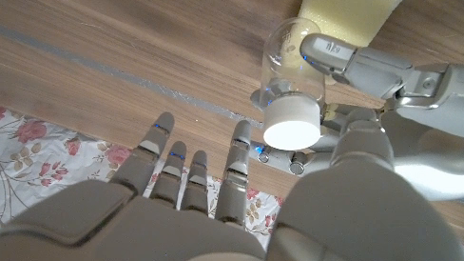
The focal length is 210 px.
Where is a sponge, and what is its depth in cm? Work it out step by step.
Pixel: (349, 8)
Endpoints: (299, 15), (389, 15)
Size in pixels = 389 − 299 = 90 px
Real size ≈ 7.7 cm
Depth = focal length × real size ÷ size in pixels = 210 × 7.7 ÷ 90 = 18.0 cm
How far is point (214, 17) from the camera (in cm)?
23.4
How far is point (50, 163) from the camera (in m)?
0.502
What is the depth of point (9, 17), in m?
0.282
